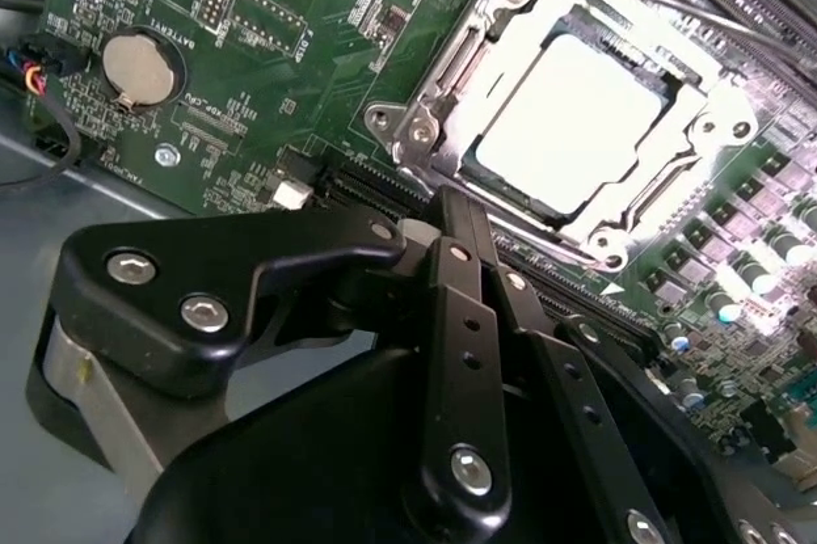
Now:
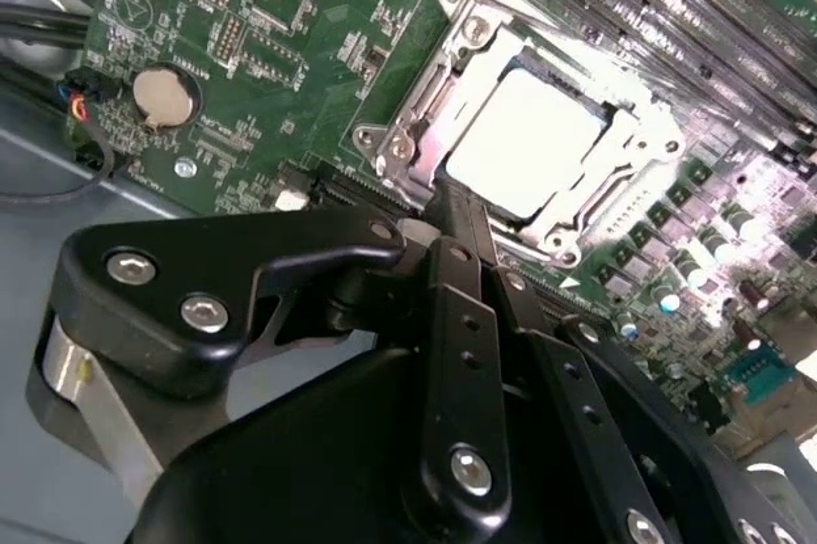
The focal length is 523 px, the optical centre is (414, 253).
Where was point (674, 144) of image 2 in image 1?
[745, 126]
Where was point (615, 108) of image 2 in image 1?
[679, 82]
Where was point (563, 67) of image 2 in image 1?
[619, 31]
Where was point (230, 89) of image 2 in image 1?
[219, 60]
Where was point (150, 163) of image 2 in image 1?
[126, 149]
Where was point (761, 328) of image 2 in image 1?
out of view
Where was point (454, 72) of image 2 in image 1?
[488, 38]
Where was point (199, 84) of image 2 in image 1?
[183, 54]
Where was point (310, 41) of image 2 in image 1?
[314, 0]
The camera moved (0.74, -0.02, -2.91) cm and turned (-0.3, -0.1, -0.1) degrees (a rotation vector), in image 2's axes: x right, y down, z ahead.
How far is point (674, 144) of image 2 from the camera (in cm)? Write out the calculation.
Same point in image 1: (745, 126)
Lens distortion: small
Corrected for the turn = (745, 126) rotated by (0.3, 0.1, 0.1) degrees = (747, 124)
Disparity in x = 747 - 674 = 73 px
Pixels from centre = 747 - 414 = 333 px
Depth = (focal length * move right - pixels from centre * move ahead) / disparity = (523 * 0.74 - 333 * (-2.91)) / 73 = (387.02 - (-969.03)) / 73 = 1356.05 / 73 = 18.6 cm
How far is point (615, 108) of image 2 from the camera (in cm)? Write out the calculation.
Same point in image 1: (679, 82)
Lens distortion: small
Corrected for the turn = (679, 82) rotated by (0.3, 0.1, 0.1) degrees = (681, 79)
Disparity in x = 681 - 615 = 66 px
Pixels from centre = 681 - 414 = 267 px
Depth = (focal length * move right - pixels from centre * move ahead) / disparity = (523 * 0.74 - 267 * (-2.91)) / 66 = (387.02 - (-776.97)) / 66 = 1163.99 / 66 = 17.6 cm
